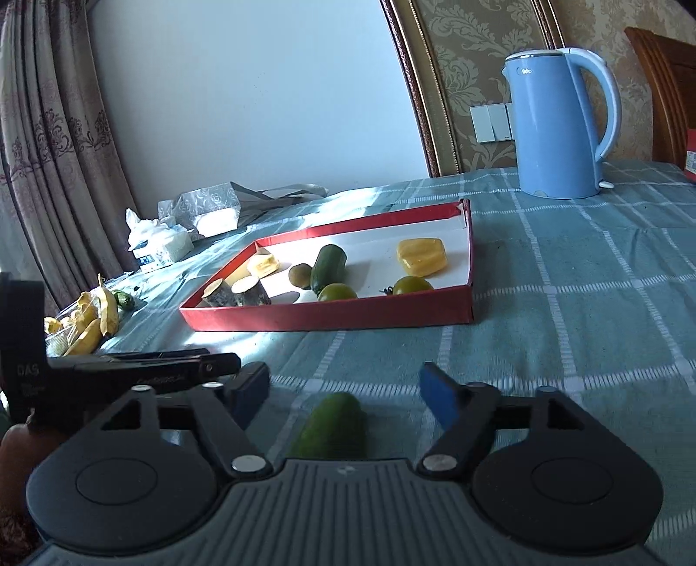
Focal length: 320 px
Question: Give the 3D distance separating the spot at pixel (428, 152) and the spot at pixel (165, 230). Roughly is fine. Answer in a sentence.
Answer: From the spot at pixel (428, 152) to the spot at pixel (165, 230) it is 655 mm.

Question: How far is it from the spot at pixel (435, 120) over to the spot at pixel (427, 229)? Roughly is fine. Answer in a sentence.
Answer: Measured point to point, the spot at pixel (435, 120) and the spot at pixel (427, 229) are 435 mm apart.

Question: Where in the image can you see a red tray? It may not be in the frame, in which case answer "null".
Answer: (330, 320)

